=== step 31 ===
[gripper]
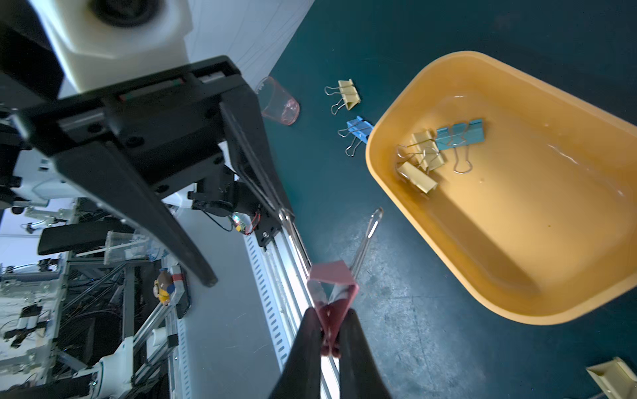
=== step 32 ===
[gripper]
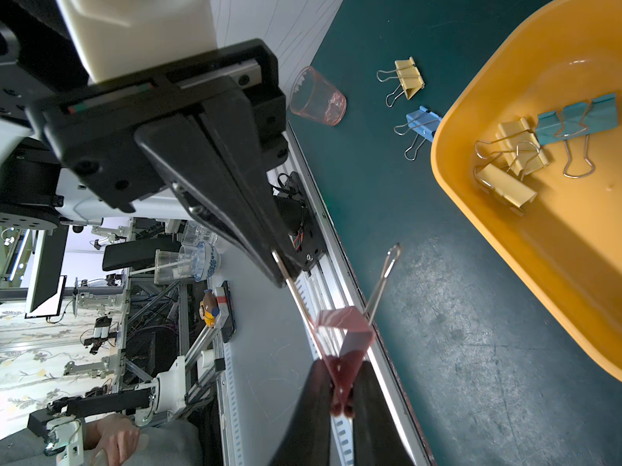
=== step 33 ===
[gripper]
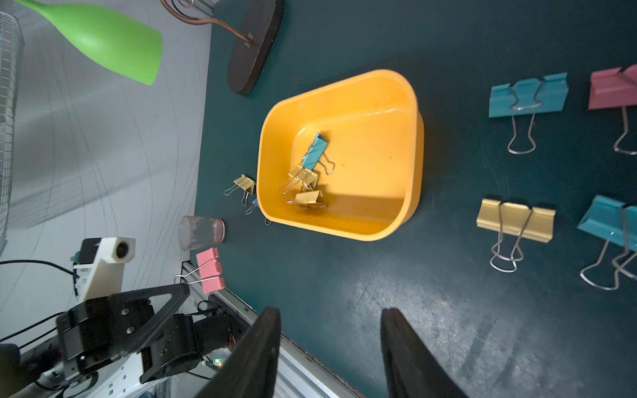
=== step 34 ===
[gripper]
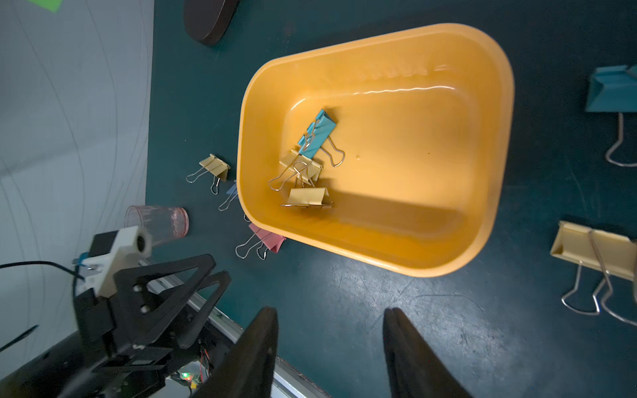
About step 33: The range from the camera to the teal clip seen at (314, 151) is 344 mm.
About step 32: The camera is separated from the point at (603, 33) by 182 mm.
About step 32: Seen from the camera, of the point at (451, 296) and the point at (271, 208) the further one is the point at (451, 296).
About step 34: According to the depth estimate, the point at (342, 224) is 251 mm from the camera.
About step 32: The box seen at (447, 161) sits 245 mm from the camera.
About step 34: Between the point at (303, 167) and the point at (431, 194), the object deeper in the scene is the point at (303, 167).
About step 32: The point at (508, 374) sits 228 mm from the camera.
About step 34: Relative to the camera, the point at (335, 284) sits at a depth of 269 mm.
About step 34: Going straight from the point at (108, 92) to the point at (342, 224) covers 574 mm.
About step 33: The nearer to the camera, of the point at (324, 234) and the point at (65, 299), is the point at (324, 234).
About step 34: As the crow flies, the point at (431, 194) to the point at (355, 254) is 94 mm.
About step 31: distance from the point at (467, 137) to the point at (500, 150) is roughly 38 mm
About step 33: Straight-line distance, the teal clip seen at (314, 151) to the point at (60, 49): 602 mm.
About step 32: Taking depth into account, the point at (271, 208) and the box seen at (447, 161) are 204 mm apart.
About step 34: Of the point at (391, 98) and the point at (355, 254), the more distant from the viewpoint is the point at (391, 98).
